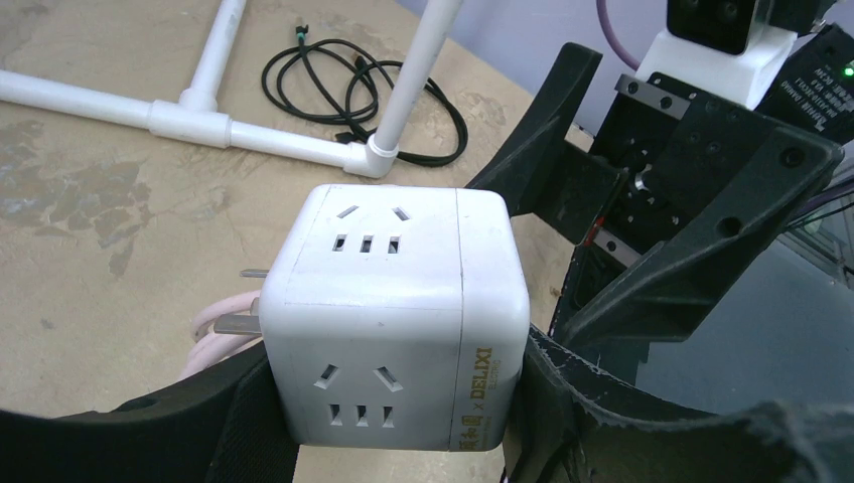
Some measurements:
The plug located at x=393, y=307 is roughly 0.055 m across.
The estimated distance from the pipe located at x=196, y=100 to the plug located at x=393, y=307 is 0.425 m.
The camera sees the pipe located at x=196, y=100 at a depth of 0.416 m.
